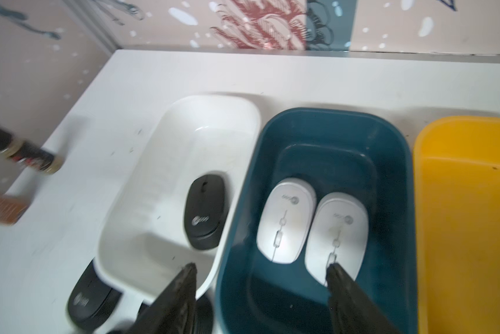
> Is the white mouse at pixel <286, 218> narrow enough to fit between gripper fingers opened all the way to 3 cm? (yes/no)
No.
> Where the yellow bin at pixel <478, 158> currently is, that's where the white mouse at pixel <286, 218> should go; what's the move in the camera's left/right, up/down and forward/back directions? In centimetres, please.
23.4 cm to the right / 6.7 cm up / 0.4 cm forward.
> The blue bin at pixel <344, 150>: which way does the yellow bin at pixel <478, 158> have to move to get there, right or left?
Left.
> Quick one: in the image, is the blue bin at pixel <344, 150> down or up from the white mouse?
Up.
